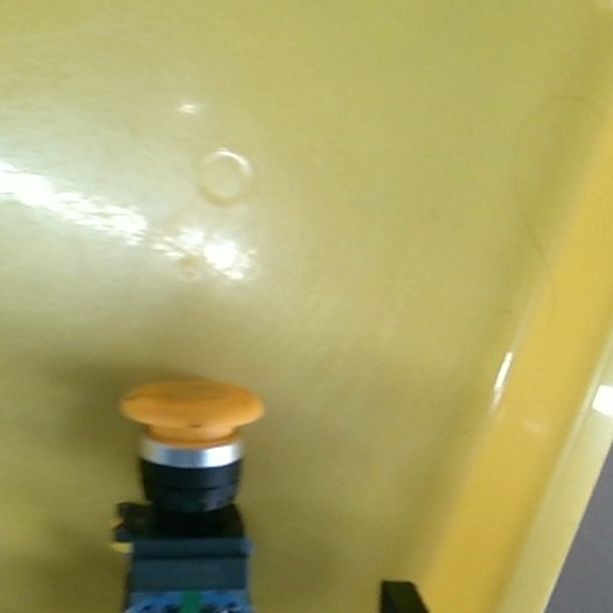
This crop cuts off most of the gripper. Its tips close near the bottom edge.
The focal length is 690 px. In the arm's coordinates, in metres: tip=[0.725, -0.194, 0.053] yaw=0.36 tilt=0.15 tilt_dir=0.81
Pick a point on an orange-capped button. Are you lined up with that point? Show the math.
Orange-capped button: at (189, 533)
Where the gripper would land: (182, 566)
Error right in the image ≈ 0.003 m
Error up in the image ≈ 0.007 m
Image right, in the arm's axes = (cos(yaw), sin(yaw)) = (cos(0.36), sin(0.36)) = (0.936, 0.352)
Image up, in the arm's axes = (-sin(yaw), cos(yaw)) = (-0.352, 0.936)
Move = error right × image right + error up × image up = 0.003 × (0.936, 0.352) + 0.007 × (-0.352, 0.936) = (0.000, 0.008) m
Goal = tip + move = (0.725, -0.194) + (0.000, 0.008) = (0.725, -0.186) m
Length of the move = √(0.000² + 0.008²) = 0.008 m
Lined up (within 0.02 m)? 0.008 < 0.02, so yes
